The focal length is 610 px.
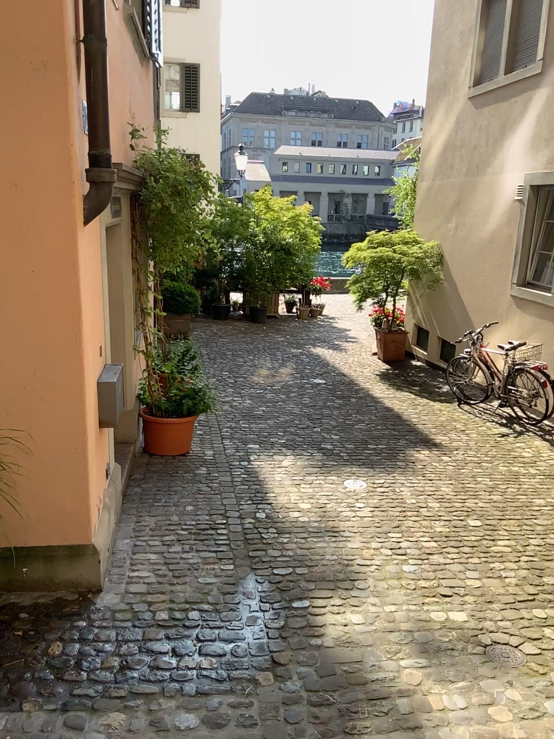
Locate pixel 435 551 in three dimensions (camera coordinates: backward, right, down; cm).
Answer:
(-396, 102, 119)

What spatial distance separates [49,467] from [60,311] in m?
0.82

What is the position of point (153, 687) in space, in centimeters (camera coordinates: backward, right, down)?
(-267, -54, 139)

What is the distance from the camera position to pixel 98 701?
2574 millimetres

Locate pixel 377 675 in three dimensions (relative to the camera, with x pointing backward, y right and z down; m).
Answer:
(-2.81, 0.46, 1.41)

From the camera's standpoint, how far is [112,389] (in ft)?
12.7

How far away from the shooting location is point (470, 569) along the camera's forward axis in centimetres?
377

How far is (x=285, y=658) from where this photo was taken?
2.90 metres

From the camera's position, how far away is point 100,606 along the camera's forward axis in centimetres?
319

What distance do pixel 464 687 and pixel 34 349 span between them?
8.30ft

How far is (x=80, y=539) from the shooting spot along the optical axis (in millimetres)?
3342

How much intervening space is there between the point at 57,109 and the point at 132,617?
8.06 ft

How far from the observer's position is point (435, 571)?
371 centimetres

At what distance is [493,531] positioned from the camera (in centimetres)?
427

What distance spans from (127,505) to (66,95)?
277 centimetres

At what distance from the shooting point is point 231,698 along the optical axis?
8.63 feet

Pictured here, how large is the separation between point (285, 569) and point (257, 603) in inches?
16.3

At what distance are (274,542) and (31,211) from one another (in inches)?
96.4
